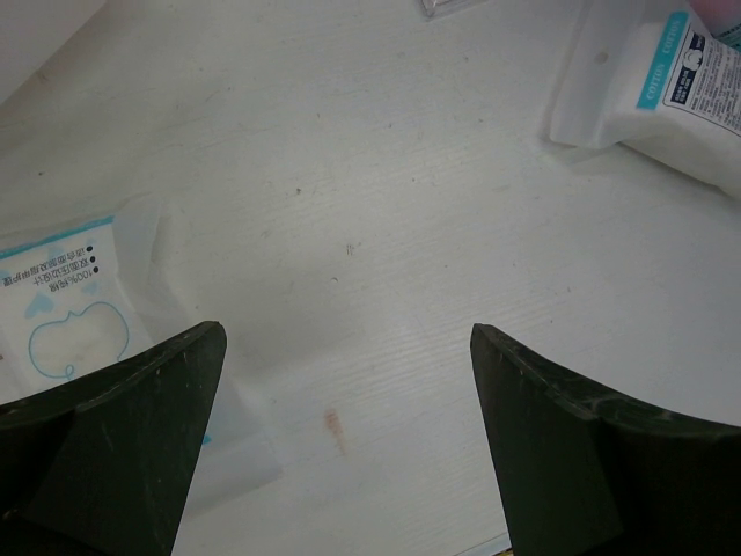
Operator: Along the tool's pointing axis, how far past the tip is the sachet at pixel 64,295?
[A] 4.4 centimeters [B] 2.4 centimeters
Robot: [A] 4.4 centimeters
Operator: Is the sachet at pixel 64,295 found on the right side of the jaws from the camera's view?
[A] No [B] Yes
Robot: [A] No
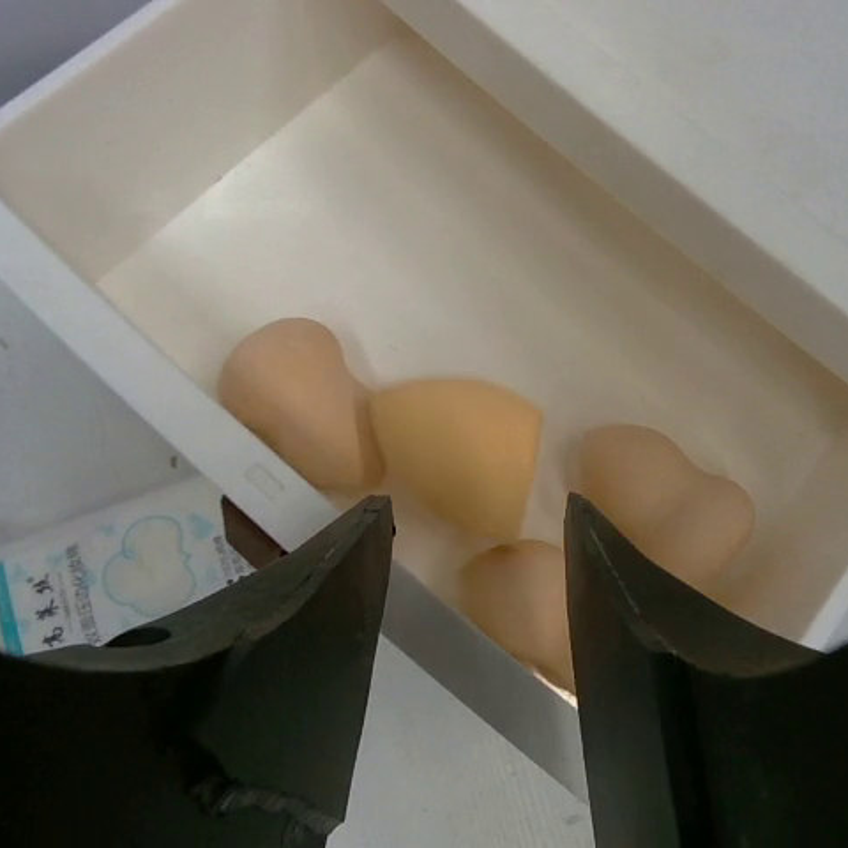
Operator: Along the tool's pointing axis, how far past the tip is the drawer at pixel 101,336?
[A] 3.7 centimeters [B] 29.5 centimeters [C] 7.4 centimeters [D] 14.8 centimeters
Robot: [A] 3.7 centimeters
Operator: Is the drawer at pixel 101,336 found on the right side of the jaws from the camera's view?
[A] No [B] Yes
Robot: [A] No
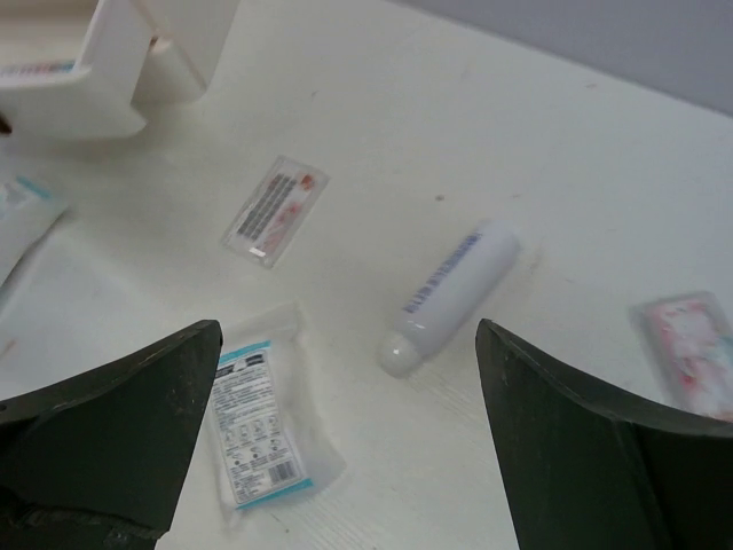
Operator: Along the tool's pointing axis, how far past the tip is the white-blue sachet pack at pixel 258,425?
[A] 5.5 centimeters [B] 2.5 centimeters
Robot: [A] 5.5 centimeters
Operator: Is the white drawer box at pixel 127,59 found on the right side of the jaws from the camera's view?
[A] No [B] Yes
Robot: [A] No
